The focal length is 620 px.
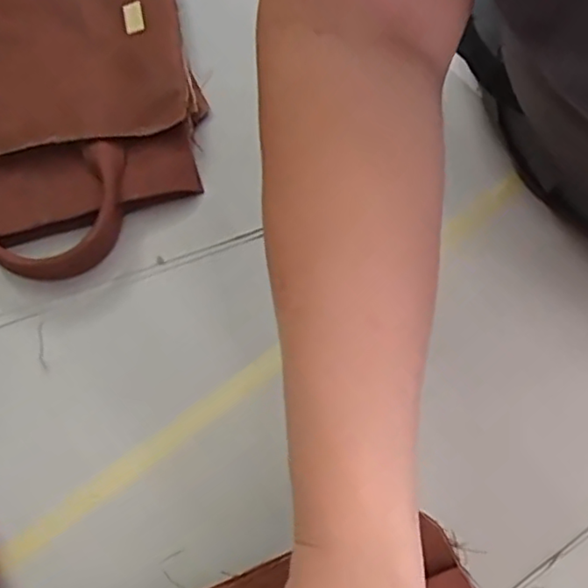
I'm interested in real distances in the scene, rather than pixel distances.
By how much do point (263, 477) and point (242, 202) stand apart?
213mm

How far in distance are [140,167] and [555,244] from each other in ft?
1.038

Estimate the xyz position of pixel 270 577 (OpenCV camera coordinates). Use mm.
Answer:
(-12, 145, 308)

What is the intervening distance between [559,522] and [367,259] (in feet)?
0.878

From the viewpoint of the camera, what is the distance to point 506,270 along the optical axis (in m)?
0.459

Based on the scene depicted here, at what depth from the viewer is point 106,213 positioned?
1.481 feet

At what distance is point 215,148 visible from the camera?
0.517 m

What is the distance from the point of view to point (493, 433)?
1.380 ft

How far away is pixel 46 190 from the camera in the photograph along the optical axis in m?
0.470

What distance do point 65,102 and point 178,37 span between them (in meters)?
0.117

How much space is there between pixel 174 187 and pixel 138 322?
110mm

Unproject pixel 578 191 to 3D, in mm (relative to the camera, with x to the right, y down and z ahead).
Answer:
(192, -68, 432)

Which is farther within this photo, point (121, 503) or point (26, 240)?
point (26, 240)

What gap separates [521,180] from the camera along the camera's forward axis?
48.8 centimetres

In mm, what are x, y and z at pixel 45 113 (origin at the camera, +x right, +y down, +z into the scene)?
(-189, -136, 472)

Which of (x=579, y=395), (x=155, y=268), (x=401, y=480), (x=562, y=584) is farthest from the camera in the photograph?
(x=155, y=268)

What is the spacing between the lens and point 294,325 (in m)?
0.237

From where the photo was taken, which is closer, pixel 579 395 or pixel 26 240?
pixel 579 395

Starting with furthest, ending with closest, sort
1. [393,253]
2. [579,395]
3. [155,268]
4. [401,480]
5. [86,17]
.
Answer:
1. [86,17]
2. [155,268]
3. [579,395]
4. [393,253]
5. [401,480]

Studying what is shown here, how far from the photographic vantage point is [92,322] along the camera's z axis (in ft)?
1.503

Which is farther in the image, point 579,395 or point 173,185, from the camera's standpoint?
point 173,185

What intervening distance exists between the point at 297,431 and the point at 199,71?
0.388 metres

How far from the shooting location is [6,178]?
0.470 m
